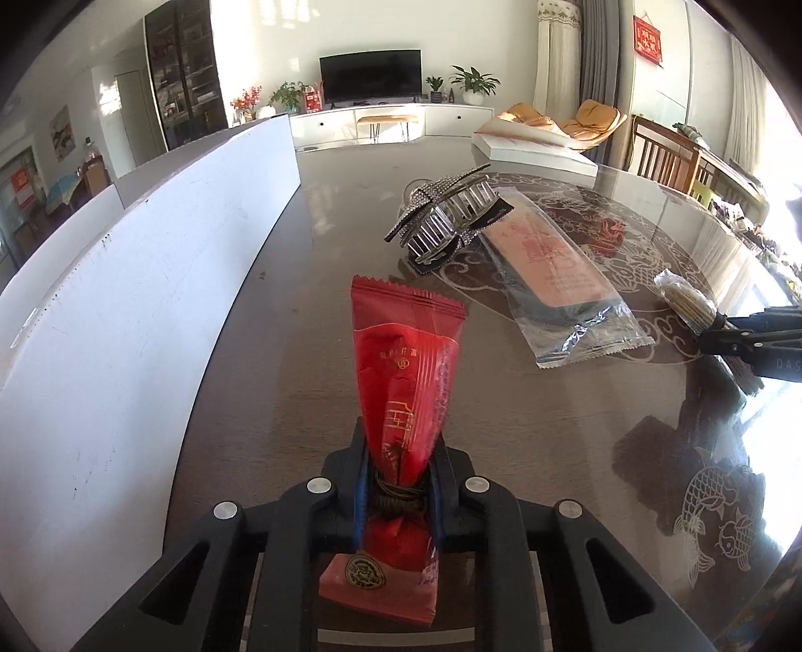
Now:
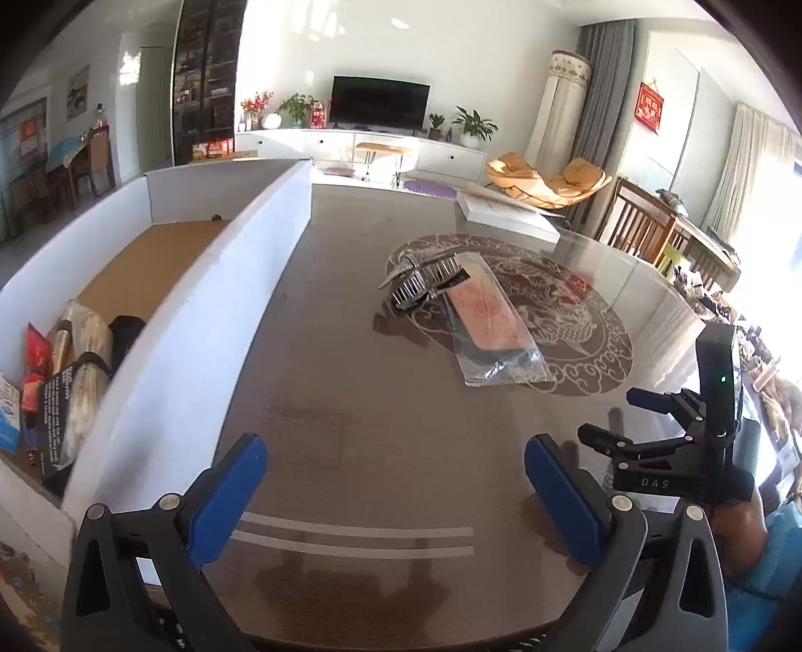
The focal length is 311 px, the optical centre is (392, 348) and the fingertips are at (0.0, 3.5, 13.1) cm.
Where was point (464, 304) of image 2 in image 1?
[512, 246]
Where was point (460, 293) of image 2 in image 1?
[502, 233]
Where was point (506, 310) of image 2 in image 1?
[568, 250]
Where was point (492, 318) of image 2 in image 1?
[554, 261]
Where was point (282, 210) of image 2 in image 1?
[253, 162]
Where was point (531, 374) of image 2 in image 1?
[623, 337]
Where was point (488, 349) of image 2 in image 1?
[560, 306]
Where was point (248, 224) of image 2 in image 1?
[196, 165]
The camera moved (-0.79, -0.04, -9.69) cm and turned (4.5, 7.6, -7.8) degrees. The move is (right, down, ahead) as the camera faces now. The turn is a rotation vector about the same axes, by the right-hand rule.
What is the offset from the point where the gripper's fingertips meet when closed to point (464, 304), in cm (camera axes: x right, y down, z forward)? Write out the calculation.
Match in image 1: (512, 246)
Lens distortion: too large to triangulate
Depth by eye ≈ 32.2 cm
Right of the camera ≈ 7.7 cm
Down from the camera ≈ -4.7 cm
From the fingertips = (right, down, depth) - fingertips = (7.7, -4.7, 32.2) - (0.0, 3.5, 13.1) = (7.7, -8.2, 19.1) cm
Would closing now pinch that exact spot? no
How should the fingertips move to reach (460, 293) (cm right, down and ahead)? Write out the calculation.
Match in image 1: (502, 233)
Lens distortion: too large to triangulate
Depth by eye ≈ 33.4 cm
Right of the camera ≈ 7.5 cm
Down from the camera ≈ -6.0 cm
From the fingertips = (right, down, depth) - fingertips = (7.5, -6.0, 33.4) - (0.0, 3.5, 13.1) = (7.5, -9.5, 20.3) cm
Would closing now pinch that exact spot? no
